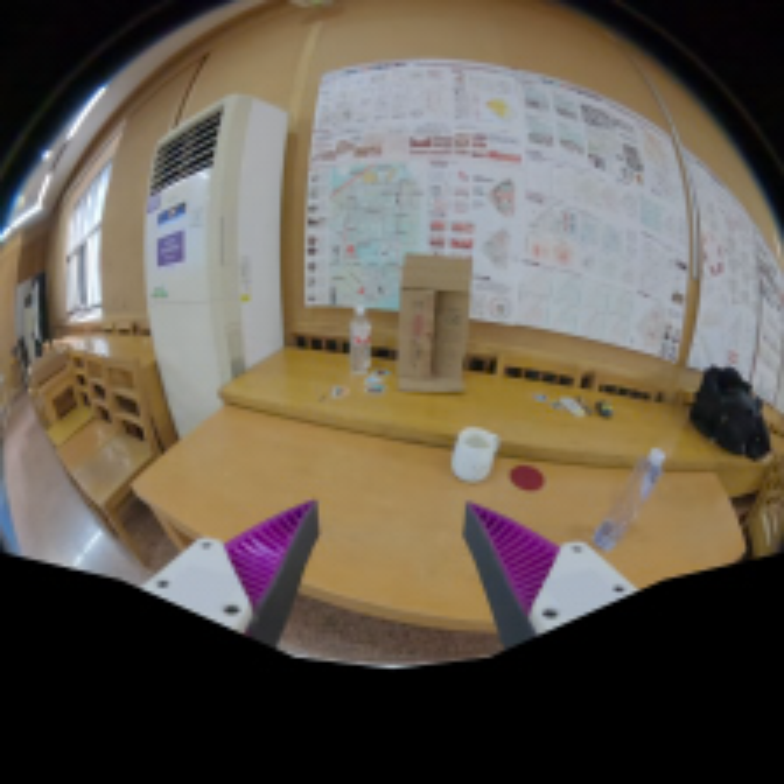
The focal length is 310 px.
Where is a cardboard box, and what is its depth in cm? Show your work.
Location: (435, 320)
Opposite edges: (400, 323), (467, 323)
Size in pixels = 467 - 400 = 67 px
True size ≈ 21.6 cm
Distance from the camera = focal length × true size / size in pixels = 310 × 21.6 / 67 = 99.9 cm
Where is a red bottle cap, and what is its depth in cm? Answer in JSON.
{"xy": [530, 477], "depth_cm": 66.1}
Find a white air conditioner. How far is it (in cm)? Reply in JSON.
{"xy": [201, 246], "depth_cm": 74.4}
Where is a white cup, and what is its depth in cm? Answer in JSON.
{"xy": [477, 453], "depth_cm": 60.6}
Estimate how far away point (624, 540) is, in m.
0.449
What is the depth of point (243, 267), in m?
0.904
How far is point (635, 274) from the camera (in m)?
0.824
